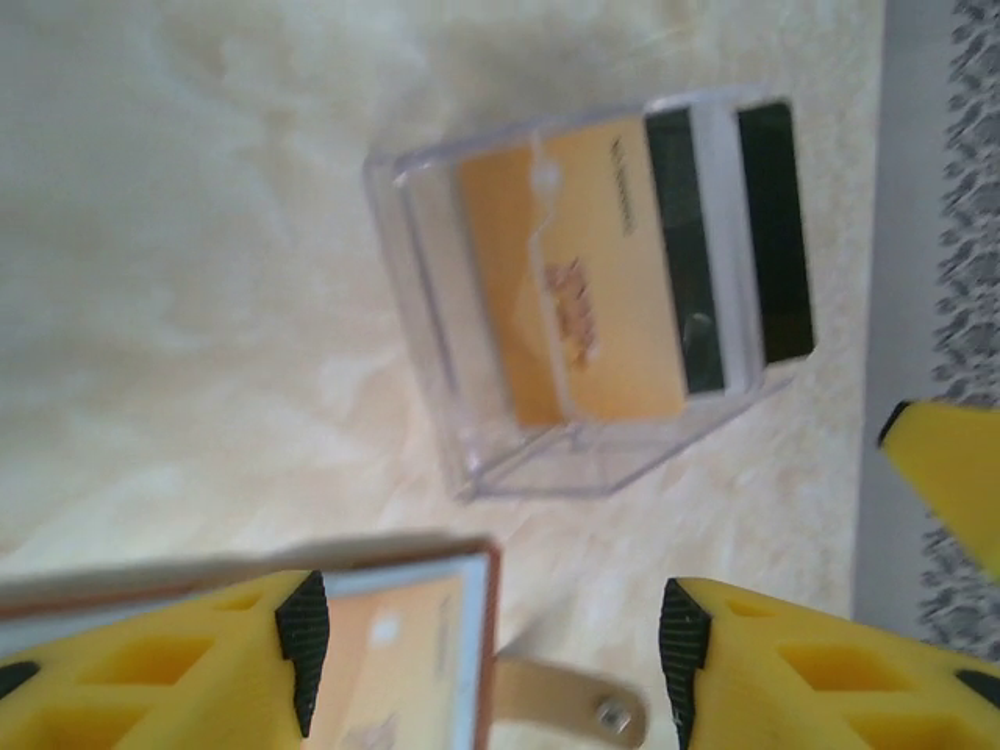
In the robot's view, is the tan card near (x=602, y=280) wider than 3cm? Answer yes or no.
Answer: yes
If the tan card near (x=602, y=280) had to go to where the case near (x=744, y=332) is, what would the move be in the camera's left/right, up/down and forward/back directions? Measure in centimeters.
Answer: right: 4.5cm / down: 1.4cm / forward: 1.0cm
